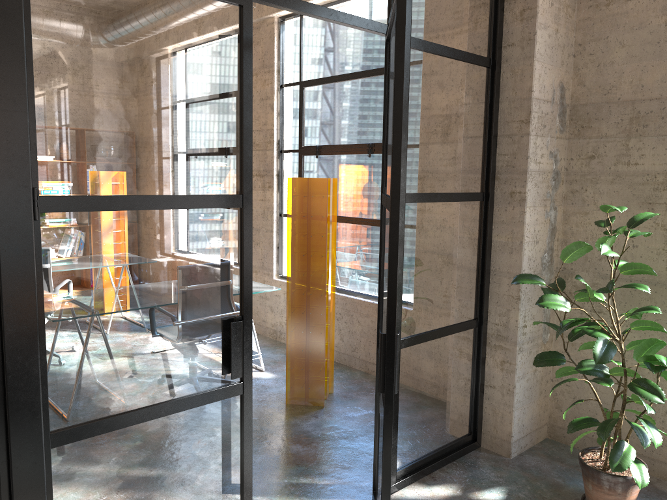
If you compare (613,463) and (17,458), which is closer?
(17,458)

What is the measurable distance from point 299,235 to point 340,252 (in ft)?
3.79

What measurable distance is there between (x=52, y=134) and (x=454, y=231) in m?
2.13

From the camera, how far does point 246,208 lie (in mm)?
2254

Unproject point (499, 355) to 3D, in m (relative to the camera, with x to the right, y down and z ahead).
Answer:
(0.99, 0.63, 3.45)

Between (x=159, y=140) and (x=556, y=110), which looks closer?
(x=159, y=140)

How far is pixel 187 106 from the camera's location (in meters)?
2.05

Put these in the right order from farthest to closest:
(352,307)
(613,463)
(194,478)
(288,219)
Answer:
(352,307)
(288,219)
(613,463)
(194,478)

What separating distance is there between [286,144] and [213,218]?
3555 mm

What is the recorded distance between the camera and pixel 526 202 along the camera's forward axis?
10.7 feet

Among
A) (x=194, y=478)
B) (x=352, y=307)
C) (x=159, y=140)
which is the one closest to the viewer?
(x=159, y=140)

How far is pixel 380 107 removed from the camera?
4681 mm

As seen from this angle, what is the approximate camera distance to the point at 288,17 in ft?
17.8

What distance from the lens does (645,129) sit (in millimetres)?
3170

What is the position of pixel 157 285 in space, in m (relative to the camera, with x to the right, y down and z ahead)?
(-0.62, 0.13, 2.05)

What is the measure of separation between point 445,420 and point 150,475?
1.82 m

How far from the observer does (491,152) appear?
333 centimetres

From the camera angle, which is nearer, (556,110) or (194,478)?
(194,478)

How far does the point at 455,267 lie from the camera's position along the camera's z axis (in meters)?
3.27

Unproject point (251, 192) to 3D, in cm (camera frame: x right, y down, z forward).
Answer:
(-32, -23, 226)

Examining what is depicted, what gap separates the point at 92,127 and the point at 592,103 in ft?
9.14

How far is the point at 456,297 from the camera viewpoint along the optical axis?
3.30m

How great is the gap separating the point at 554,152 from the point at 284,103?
294 cm
